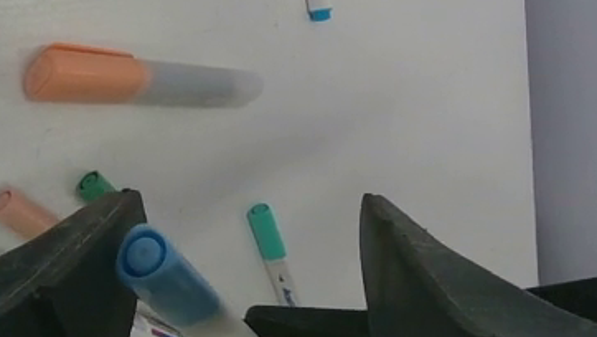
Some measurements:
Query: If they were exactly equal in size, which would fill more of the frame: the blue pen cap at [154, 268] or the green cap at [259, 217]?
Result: the blue pen cap
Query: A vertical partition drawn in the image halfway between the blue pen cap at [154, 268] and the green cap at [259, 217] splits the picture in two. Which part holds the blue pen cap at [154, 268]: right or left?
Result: left
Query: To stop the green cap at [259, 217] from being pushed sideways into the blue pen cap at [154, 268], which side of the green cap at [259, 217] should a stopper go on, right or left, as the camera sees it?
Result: left
